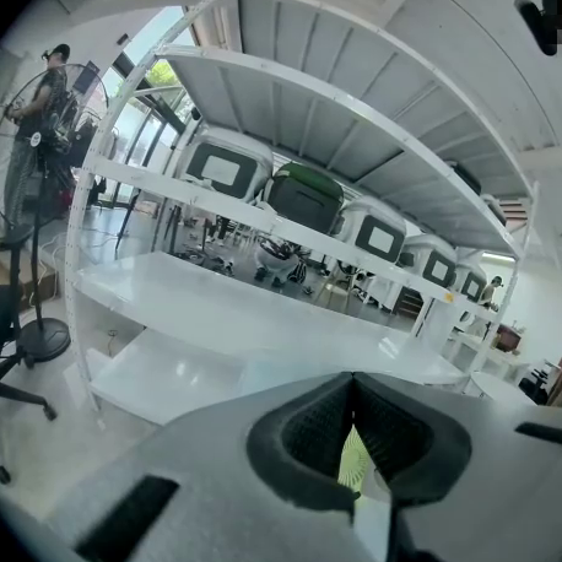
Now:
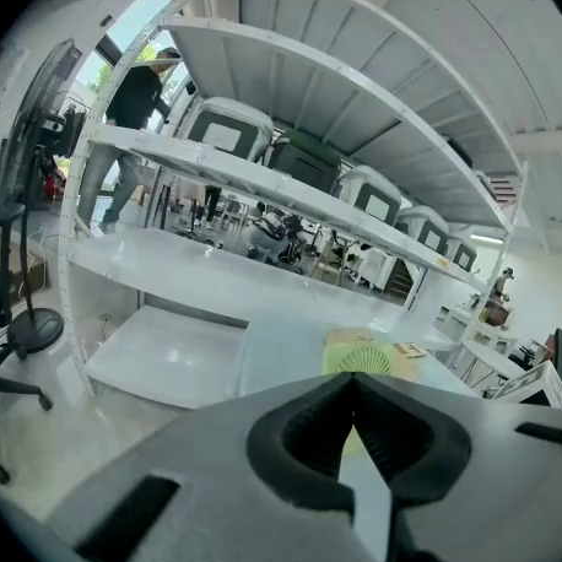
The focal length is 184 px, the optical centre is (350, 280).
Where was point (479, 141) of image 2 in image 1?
[487, 164]
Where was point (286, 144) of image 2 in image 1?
[286, 177]
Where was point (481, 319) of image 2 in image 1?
[492, 346]
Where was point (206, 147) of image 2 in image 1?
[201, 186]
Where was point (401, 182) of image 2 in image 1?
[408, 207]
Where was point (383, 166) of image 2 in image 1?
[389, 191]
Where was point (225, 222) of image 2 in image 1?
[237, 239]
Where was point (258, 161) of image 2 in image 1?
[257, 195]
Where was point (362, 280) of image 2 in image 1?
[371, 300]
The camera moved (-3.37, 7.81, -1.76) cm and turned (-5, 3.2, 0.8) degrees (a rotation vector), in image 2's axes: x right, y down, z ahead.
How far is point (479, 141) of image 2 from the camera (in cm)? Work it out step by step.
In image 1: (487, 164)
Lens distortion: too large to triangulate
Depth ≈ 86.2 cm
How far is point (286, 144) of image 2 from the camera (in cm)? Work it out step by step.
In image 1: (286, 177)
Lens distortion: too large to triangulate
Depth ≈ 55.8 cm
